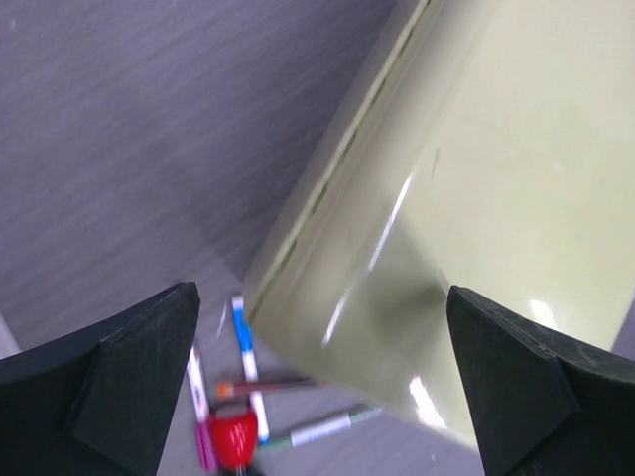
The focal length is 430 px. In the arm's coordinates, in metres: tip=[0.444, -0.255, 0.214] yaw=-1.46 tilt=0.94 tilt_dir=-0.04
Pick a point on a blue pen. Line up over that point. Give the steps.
Blue pen: pixel (245, 351)
Spot straight below the gripper: (319, 291)
Error right in the image ≈ -0.022 m
Error up in the image ≈ -0.058 m
Image right, in the arm's axes = (cos(yaw), sin(yaw)) = (cos(-1.46), sin(-1.46)) = (0.111, -0.994)
Image up, in the arm's axes = (-sin(yaw), cos(yaw)) = (0.994, 0.111)
Move = error right × image right + error up × image up = -0.022 × (0.111, -0.994) + (-0.058) × (0.994, 0.111) = (-0.060, 0.015) m
Goal = tip + move = (0.444, -0.255) + (-0.060, 0.015) = (0.384, -0.240) m
Length of the move = √((-0.060)² + 0.015²) = 0.062 m
Lined up before moving (within 0.02 m)? 0.062 ≥ 0.02, so no
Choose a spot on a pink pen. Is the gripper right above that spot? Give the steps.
Pink pen: pixel (203, 438)
Spot straight below the gripper: (319, 291)
Error right in the image ≈ -0.052 m
Error up in the image ≈ -0.121 m
Image right, in the arm's axes = (cos(yaw), sin(yaw)) = (cos(-1.46), sin(-1.46)) = (0.111, -0.994)
Image up, in the arm's axes = (-sin(yaw), cos(yaw)) = (0.994, 0.111)
Move = error right × image right + error up × image up = -0.052 × (0.111, -0.994) + (-0.121) × (0.994, 0.111) = (-0.126, 0.038) m
Goal = tip + move = (0.444, -0.255) + (-0.126, 0.038) = (0.318, -0.217) m
Length of the move = √((-0.126)² + 0.038²) = 0.132 m
Lined up (within 0.02 m)? 0.132 ≥ 0.02, so no
